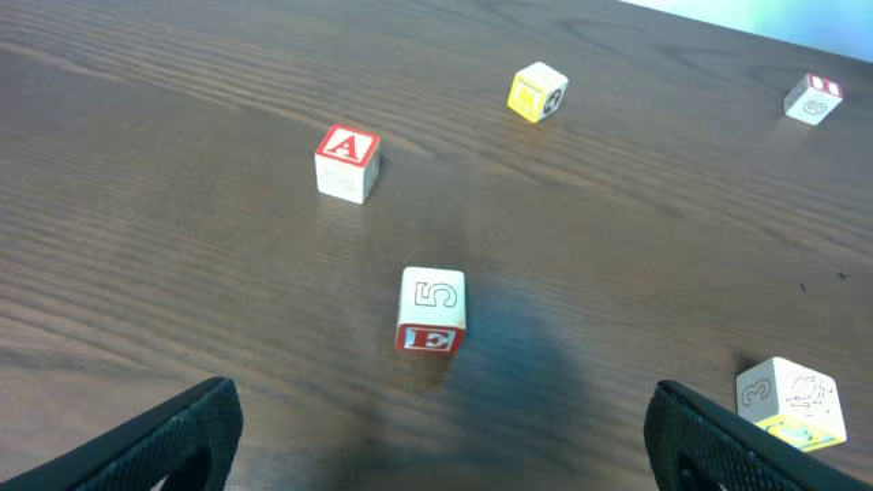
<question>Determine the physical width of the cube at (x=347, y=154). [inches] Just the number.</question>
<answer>1.4</answer>
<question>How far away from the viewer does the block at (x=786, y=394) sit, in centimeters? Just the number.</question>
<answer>20.4</answer>
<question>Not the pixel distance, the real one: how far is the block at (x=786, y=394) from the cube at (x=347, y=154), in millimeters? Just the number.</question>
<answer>250</answer>
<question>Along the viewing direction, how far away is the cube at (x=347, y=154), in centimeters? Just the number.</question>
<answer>25.1</answer>
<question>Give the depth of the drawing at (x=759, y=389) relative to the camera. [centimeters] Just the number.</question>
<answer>21.7</answer>
